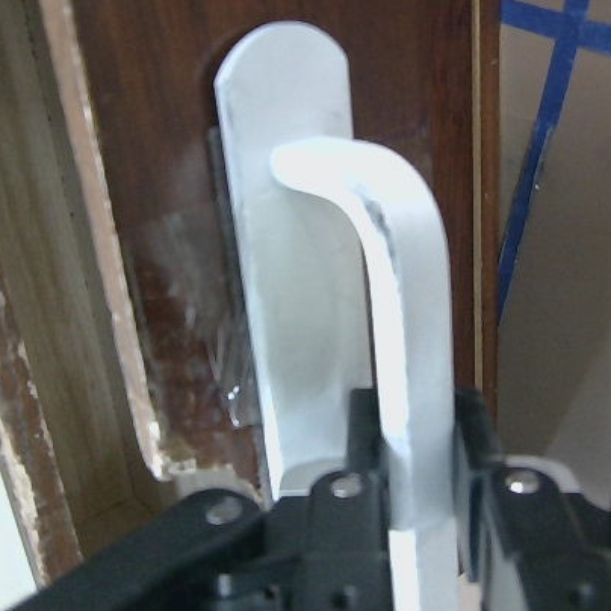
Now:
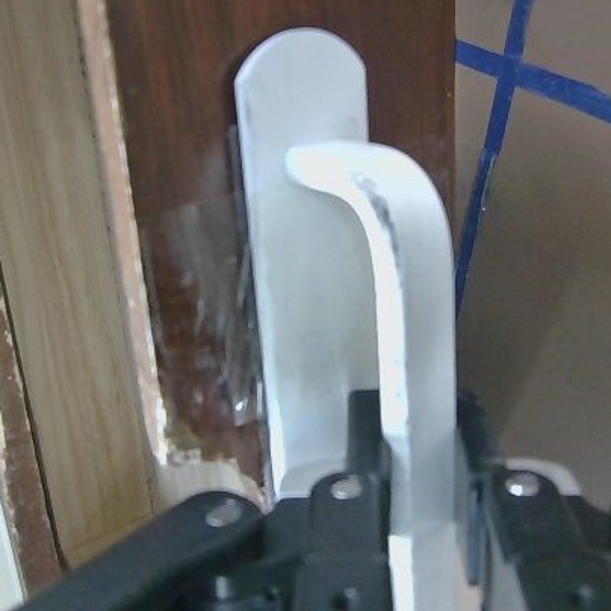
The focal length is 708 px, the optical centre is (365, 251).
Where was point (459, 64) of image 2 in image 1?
[504, 25]
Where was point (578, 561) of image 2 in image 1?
on the gripper
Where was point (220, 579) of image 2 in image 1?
on the gripper
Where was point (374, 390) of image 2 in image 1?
moved
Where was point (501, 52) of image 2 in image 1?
[559, 8]
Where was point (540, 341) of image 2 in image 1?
[609, 328]
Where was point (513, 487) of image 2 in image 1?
on the gripper
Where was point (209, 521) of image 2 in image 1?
on the gripper
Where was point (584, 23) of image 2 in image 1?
out of view
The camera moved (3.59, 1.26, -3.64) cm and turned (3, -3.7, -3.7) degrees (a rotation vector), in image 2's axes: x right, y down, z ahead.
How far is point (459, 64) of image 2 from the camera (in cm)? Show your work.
Match in image 1: (504, 25)
Lens distortion: small
Corrected for the turn = (504, 25) rotated by (-3, 3.7, 3.7) degrees = (563, 73)
Disparity in x = 563 - 459 = 104 px
Pixels from centre = 563 - 365 = 198 px
Depth = (focal length * move right - pixels from centre * move ahead) / disparity = (708 * 3.59 - 198 * (-3.64)) / 104 = (2541.72 - (-720.72)) / 104 = 3262.44 / 104 = 31.4 cm
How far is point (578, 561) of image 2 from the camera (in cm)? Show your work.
Match in image 1: it moves with the camera, so can't triangulate
Depth: about 8.4 cm
